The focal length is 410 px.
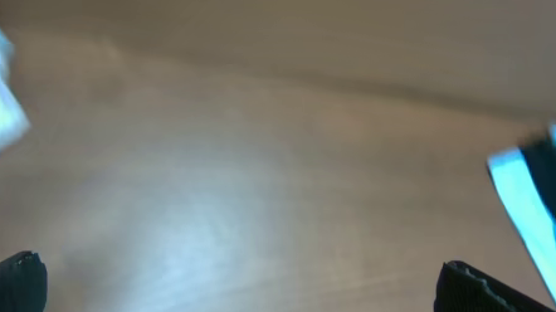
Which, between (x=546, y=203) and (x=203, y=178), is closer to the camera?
(x=203, y=178)

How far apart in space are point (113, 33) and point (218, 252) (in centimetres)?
27.9

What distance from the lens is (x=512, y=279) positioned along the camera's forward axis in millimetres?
638

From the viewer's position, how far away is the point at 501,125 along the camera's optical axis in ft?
2.379

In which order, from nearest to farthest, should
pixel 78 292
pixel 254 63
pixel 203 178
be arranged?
1. pixel 78 292
2. pixel 203 178
3. pixel 254 63

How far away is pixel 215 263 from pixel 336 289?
15.6 cm

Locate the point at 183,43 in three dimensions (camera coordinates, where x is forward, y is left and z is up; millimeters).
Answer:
(480, 115, 136)

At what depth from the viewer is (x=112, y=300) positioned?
0.409 metres

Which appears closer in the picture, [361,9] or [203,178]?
[361,9]

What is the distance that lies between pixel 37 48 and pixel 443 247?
0.589 meters

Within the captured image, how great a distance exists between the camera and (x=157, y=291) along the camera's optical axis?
0.429 m

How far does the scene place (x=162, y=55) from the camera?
501 millimetres

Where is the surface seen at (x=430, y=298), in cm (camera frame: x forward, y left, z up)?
(57.0, -20.1, -18.9)

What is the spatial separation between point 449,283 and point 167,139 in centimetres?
42.1

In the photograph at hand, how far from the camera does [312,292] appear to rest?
0.502 m

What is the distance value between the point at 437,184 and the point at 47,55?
557 mm

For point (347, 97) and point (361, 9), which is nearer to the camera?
point (361, 9)

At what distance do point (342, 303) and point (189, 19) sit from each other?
37.9 centimetres

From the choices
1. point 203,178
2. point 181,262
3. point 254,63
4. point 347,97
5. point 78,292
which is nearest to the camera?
point 78,292

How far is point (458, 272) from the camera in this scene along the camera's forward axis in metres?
0.092

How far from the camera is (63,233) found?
40.5 cm

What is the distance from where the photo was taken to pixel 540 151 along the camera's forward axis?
2.368 feet

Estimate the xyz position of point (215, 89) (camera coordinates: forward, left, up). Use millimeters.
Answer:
(520, 81, 85)
